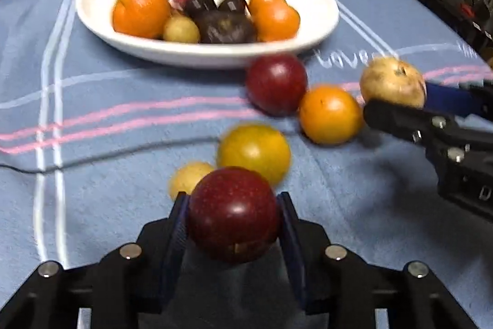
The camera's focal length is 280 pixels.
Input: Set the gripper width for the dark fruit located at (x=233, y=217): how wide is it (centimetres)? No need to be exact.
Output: 3cm
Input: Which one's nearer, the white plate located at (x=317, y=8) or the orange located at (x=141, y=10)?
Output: The orange
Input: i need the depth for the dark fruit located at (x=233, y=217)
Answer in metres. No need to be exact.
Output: 0.09m
